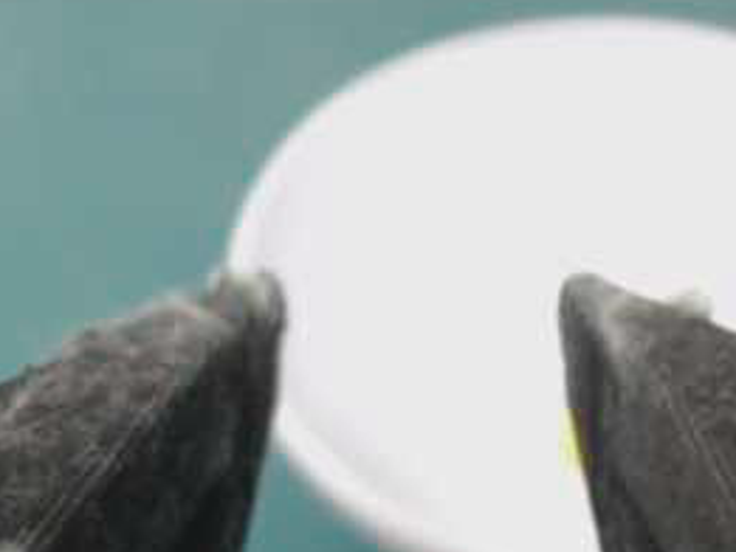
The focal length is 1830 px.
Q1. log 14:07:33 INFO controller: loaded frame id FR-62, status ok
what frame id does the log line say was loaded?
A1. the log line says frame id FR-62 was loaded.

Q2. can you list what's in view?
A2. there's a round white dish on a teal surface, two dark gripper fingers and a small bit of yellow.

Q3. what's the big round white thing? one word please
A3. dish

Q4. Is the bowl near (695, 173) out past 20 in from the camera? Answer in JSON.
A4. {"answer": false}

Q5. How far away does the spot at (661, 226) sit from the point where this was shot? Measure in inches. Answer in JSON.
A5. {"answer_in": 17.5}

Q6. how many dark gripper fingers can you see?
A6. there are two dark gripper fingers.

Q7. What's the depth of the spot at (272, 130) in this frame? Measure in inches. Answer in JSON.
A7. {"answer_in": 19.5}

